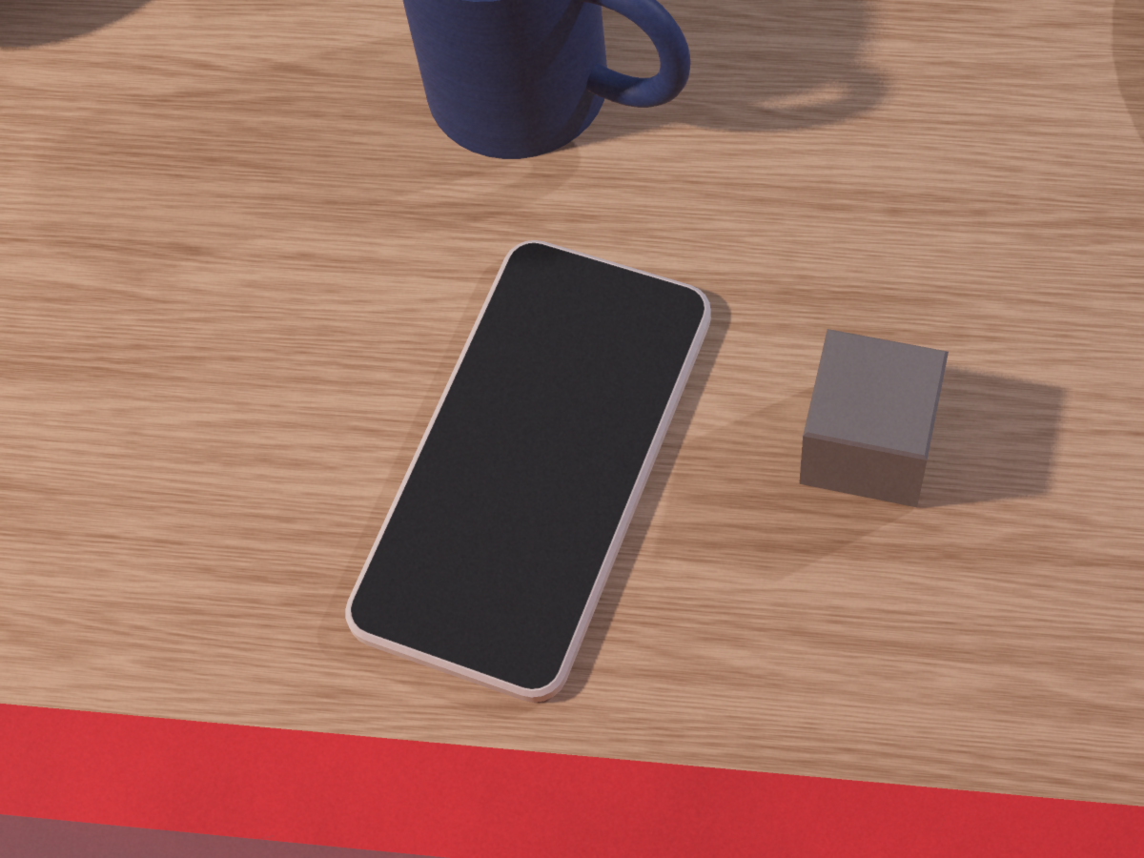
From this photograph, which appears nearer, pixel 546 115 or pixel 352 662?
pixel 352 662

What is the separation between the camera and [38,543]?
631 millimetres

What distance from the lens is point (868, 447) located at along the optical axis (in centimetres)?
58.3

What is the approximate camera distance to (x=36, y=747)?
35.0 centimetres

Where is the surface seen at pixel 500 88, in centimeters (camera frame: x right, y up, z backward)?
(-2.3, 11.2, -64.3)

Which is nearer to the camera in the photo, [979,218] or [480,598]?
[480,598]

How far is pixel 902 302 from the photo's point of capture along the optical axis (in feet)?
2.117

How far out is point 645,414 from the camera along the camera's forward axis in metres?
0.626

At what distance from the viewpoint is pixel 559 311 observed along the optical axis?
0.644 metres

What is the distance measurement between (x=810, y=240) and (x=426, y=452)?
14.9cm

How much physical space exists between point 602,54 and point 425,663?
221 millimetres

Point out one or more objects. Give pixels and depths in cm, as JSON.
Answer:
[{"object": "mug", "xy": [533, 69], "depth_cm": 63.7}]

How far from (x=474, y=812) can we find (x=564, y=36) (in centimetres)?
35.2

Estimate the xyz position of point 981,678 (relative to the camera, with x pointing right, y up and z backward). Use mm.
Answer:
(123, -75, -588)

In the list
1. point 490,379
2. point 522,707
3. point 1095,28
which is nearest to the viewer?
point 522,707

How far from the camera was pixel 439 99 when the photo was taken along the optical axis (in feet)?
2.188

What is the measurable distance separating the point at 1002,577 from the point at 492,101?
227 millimetres

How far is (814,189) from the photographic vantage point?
2.188 ft
